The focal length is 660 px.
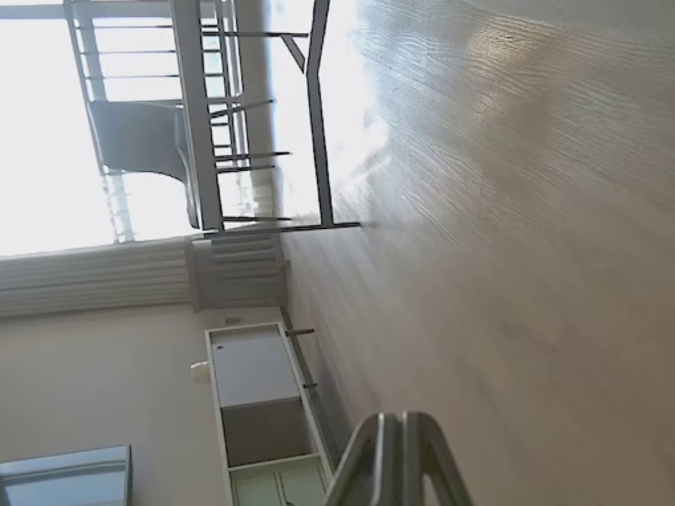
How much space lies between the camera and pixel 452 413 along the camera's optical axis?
4.484ft

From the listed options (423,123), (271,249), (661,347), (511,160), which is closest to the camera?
(661,347)

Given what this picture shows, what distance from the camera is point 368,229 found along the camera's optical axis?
75.44 inches

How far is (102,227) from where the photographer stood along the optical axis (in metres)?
3.76

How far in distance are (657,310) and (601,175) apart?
7.34 inches

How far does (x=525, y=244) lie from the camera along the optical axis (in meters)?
0.99

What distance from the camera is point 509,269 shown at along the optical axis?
104.6 cm

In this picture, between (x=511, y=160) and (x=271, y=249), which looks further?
(x=271, y=249)

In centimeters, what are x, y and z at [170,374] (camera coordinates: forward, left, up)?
(321.5, 80.3, -59.2)

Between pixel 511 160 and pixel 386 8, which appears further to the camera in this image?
pixel 386 8

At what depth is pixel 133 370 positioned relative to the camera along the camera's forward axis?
3.24 m

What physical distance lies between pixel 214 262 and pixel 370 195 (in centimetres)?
191.4

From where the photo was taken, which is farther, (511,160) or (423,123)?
(423,123)

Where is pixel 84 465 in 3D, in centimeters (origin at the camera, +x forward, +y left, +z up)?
(259.2, 99.1, -83.9)

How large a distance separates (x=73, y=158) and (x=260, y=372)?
1783 mm

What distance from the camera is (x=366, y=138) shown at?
1855 mm

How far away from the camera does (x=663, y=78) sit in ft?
2.20

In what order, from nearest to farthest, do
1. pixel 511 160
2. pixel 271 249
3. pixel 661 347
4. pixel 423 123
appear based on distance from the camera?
pixel 661 347, pixel 511 160, pixel 423 123, pixel 271 249

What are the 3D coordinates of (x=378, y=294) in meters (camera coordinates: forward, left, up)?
(1.854, -0.119, -0.119)

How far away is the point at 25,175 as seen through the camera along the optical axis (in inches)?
142.30

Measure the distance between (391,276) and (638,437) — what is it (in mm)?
1034

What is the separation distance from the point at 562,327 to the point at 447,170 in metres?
0.49

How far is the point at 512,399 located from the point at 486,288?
0.20m
